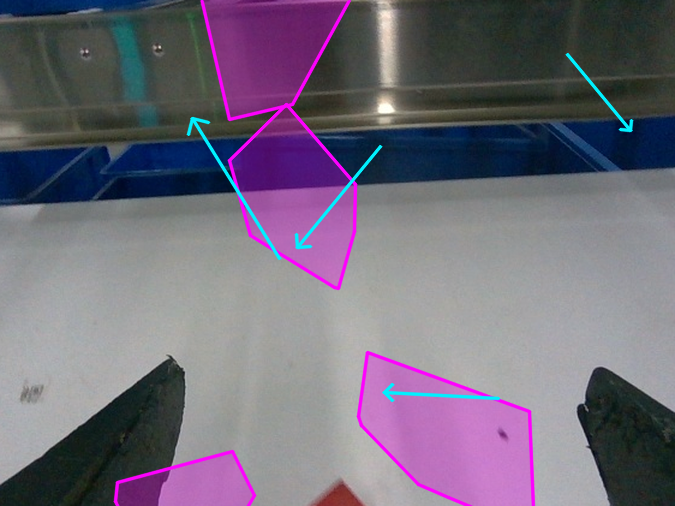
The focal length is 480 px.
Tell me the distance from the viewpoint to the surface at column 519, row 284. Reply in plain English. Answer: Estimated at 37.8 cm.
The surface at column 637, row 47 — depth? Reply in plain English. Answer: About 37.6 cm from the camera.
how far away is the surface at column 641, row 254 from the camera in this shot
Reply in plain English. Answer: 40.0 cm from the camera.
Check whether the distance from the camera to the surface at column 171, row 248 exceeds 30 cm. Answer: Yes.
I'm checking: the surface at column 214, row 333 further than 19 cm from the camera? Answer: Yes.
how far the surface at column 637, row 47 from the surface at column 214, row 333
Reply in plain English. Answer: roughly 39.0 cm
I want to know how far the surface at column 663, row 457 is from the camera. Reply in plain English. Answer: I'd estimate 7.6 cm.
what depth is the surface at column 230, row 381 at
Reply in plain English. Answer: The camera is 32.0 cm from the surface at column 230, row 381.
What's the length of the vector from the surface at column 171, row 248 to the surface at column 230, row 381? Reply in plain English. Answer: That's roughly 16.4 cm.
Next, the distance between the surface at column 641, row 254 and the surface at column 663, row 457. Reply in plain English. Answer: Roughly 38.3 cm.
